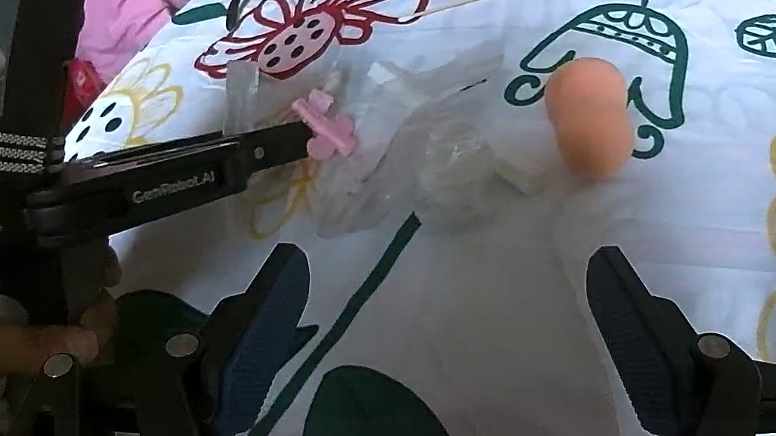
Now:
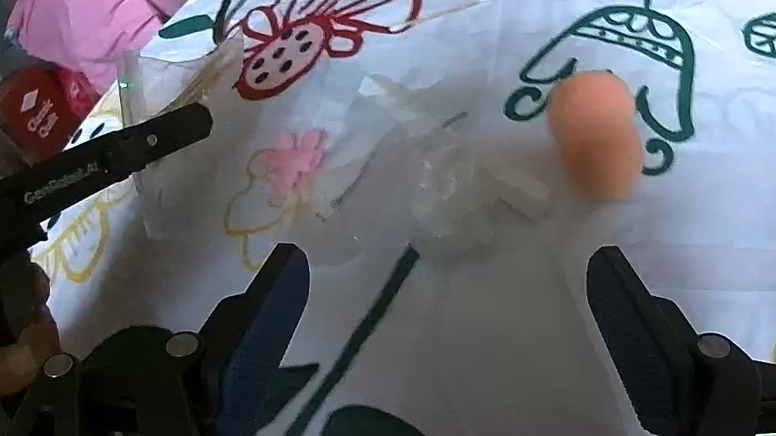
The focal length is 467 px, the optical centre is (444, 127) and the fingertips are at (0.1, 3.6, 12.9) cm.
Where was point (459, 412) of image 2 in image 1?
[450, 374]
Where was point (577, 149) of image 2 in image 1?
[572, 131]
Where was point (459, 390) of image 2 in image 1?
[451, 352]
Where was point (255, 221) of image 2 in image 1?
[263, 193]
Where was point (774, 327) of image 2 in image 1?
[757, 305]
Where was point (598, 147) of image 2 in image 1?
[591, 131]
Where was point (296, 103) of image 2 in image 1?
[305, 85]
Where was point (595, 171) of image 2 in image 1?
[588, 153]
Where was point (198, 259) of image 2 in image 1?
[207, 231]
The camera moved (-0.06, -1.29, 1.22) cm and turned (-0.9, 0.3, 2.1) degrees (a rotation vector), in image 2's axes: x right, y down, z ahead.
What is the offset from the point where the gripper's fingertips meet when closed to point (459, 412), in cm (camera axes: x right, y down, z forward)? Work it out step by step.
In image 1: (450, 374)
Lens distortion: too large to triangulate
Depth by eye ≈ 14.2 cm
Right of the camera ≈ 0.5 cm
Down from the camera ≈ 10.0 cm
From the fingertips = (right, down, depth) − fingertips = (0.5, 10.0, 14.2) − (0.1, 3.6, 12.9) = (0.4, 6.4, 1.3) cm
If I closed now, would that point be between the fingertips? no
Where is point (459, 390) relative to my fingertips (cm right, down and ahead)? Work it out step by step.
In image 1: (451, 352)
Lens distortion: too large to triangulate
Depth by eye ≈ 14.7 cm
Right of the camera ≈ 0.5 cm
Down from the camera ≈ 9.3 cm
From the fingertips = (right, down, depth) − fingertips = (0.5, 9.3, 14.7) − (0.1, 3.6, 12.9) = (0.4, 5.7, 1.8) cm
If I closed now, would that point be between the fingertips? no
